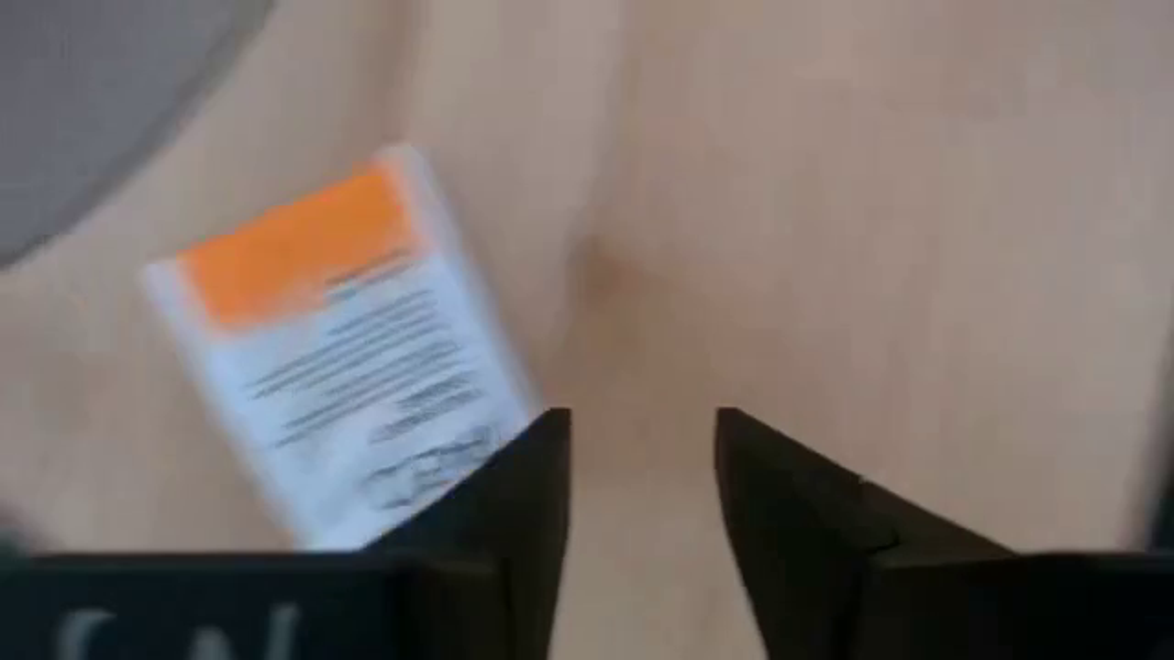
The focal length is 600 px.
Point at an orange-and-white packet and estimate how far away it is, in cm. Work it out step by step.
Location: (323, 305)
Endpoints: (222, 422), (482, 295)
Apparent size = sqrt((482 - 222)^2 + (422 - 295)^2) = 289 px
Real size: about 7.0 cm
Depth = focal length * real size / apparent size = 600 * 7.0 / 289 = 14.5 cm
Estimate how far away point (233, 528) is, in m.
0.143
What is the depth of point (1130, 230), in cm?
14.5
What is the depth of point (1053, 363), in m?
0.146
